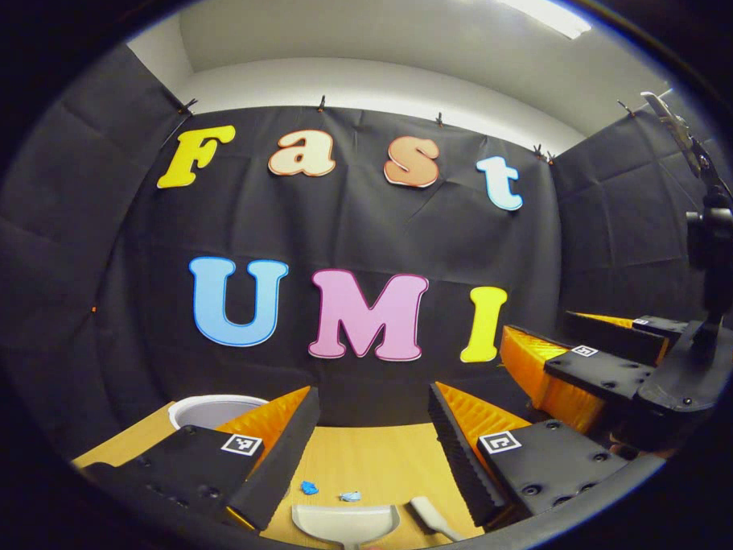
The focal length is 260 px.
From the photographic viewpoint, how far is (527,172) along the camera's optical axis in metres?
0.968

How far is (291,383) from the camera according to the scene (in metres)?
0.785

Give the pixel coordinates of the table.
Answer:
(370, 468)

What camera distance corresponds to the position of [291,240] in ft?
2.720

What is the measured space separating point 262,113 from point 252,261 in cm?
75.1

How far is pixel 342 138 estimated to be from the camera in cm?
87.3

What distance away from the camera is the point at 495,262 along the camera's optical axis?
2.939 ft

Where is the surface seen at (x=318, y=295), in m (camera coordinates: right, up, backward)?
(-0.156, -0.074, -0.819)

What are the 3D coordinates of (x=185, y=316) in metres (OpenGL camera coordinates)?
(-0.658, -0.166, -0.758)

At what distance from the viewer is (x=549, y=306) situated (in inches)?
36.00

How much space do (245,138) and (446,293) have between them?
1044 mm

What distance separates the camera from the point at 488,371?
0.856 meters

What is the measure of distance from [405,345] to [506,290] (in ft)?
1.506

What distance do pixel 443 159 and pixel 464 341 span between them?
80.8 centimetres

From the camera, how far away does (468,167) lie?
0.931 metres
